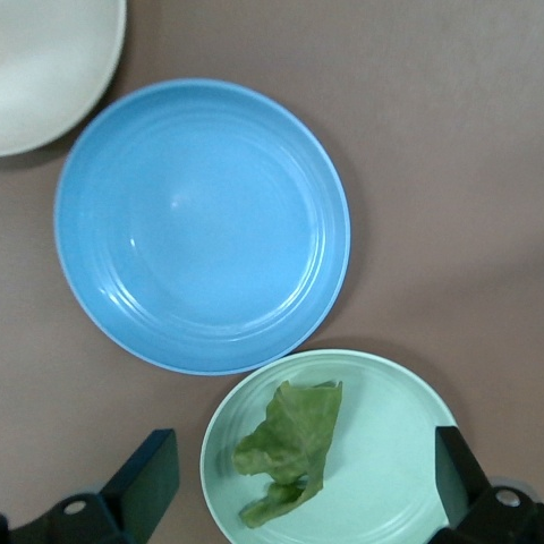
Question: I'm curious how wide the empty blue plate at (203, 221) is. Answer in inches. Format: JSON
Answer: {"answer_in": 7.8}

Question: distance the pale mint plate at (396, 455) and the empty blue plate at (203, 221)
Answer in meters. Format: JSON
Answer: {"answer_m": 0.231}

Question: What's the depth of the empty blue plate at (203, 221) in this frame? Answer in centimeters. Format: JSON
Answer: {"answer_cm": 31.2}

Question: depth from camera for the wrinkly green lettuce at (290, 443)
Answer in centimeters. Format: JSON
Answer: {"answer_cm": 31.7}

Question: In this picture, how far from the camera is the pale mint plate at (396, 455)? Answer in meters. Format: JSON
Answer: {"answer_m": 0.343}

